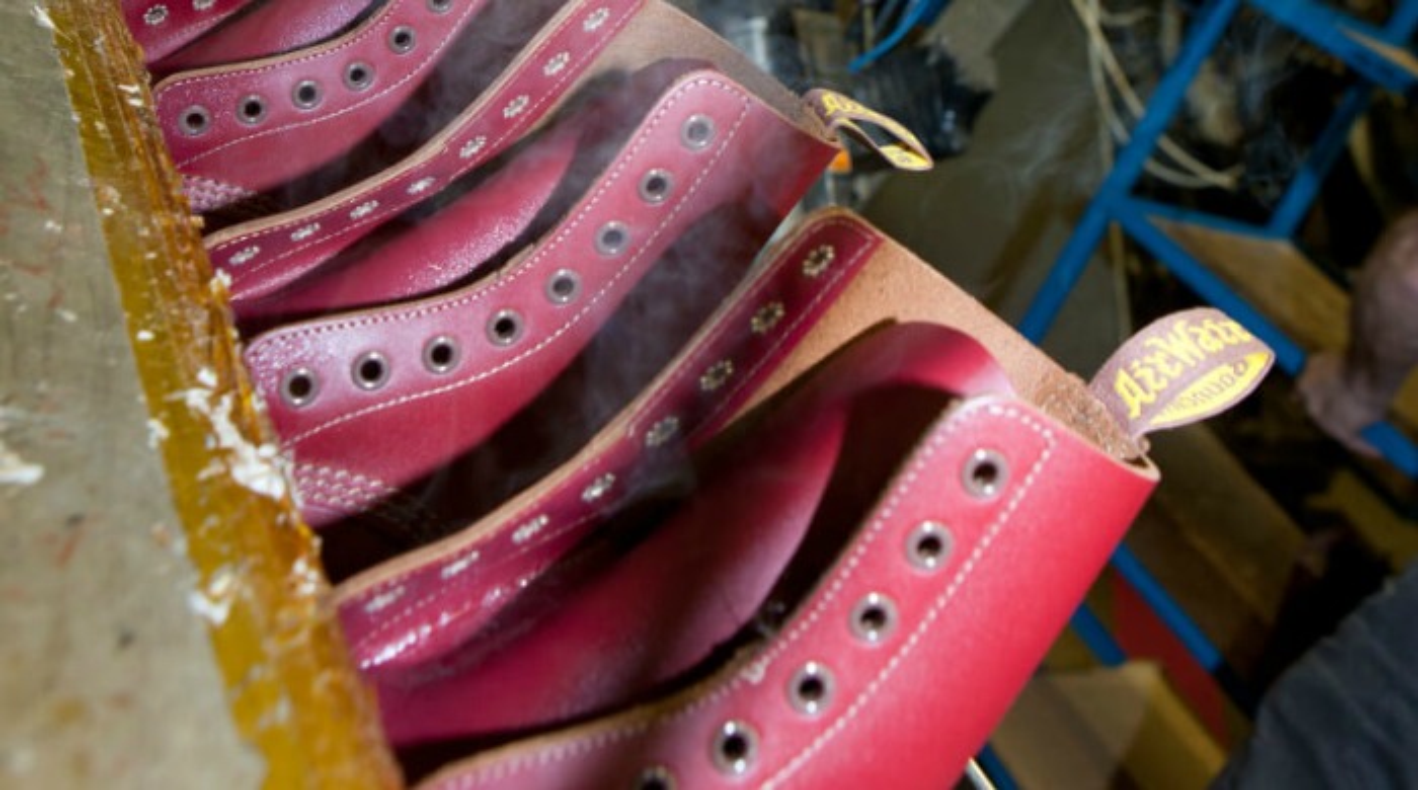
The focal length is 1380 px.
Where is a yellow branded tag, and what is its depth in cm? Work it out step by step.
Position in the image: (1182, 371)
Edges: (1098, 398), (1265, 345)
Size in the image = √((1265 − 1098)² + (398 − 345)²) = 175 px
Physical size ≈ 4.6 cm
Depth = focal length × physical size / size in the image = 1380 × 4.6 / 175 = 36.3 cm
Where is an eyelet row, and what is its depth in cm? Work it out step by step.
Position in the image: (503, 319)
Edges: (296, 408), (701, 116)
Size in the image = √((701 − 296)² + (408 − 116)²) = 499 px
Physical size ≈ 15.2 cm
Depth = focal length × physical size / size in the image = 1380 × 15.2 / 499 = 42.0 cm
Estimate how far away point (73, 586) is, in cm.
29.6
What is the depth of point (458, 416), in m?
0.422
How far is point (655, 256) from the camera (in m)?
0.436
